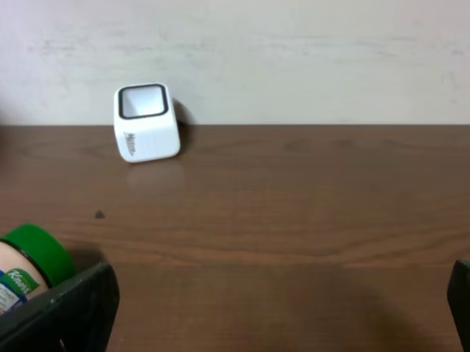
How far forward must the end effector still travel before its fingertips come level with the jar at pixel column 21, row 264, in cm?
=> 11.9 cm
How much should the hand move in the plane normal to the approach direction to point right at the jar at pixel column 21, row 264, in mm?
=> left 192 mm, down 92 mm
